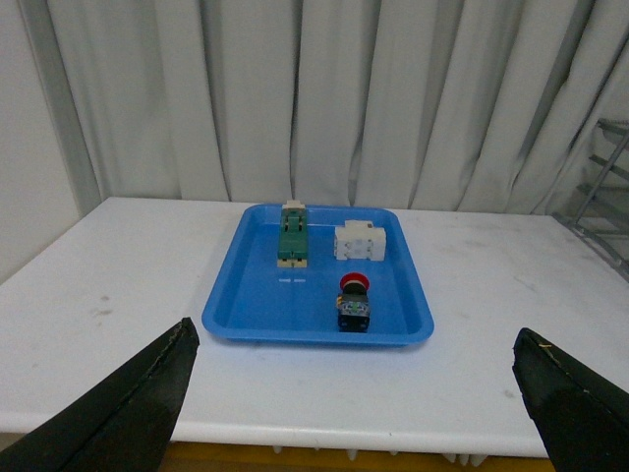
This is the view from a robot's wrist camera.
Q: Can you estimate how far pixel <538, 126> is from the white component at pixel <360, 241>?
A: 14.9 in
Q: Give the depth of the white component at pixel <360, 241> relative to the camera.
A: 23.3 in
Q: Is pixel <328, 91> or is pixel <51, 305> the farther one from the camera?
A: pixel <328, 91>
